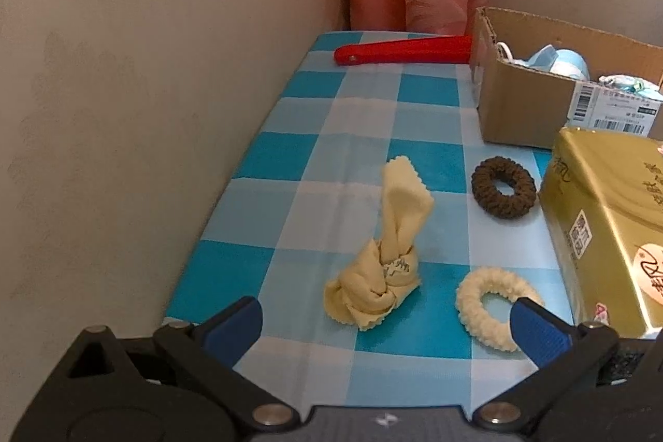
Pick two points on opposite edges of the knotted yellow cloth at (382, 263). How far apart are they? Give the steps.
Actual size ≈ 7.5 cm
Edge pixels: (352, 325), (422, 183)
Size in pixels = sqrt((422 - 352)^2 + (325 - 183)^2) = 158 px
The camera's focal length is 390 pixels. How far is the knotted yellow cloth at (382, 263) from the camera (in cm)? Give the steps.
Depth = focal length * actual size / size in pixels = 390 * 7.5 / 158 = 18.5 cm
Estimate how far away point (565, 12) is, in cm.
96.8
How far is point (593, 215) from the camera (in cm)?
16.4
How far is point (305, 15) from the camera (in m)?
0.389
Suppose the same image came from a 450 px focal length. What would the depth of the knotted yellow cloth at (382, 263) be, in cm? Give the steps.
Depth = focal length * actual size / size in pixels = 450 * 7.5 / 158 = 21.4 cm
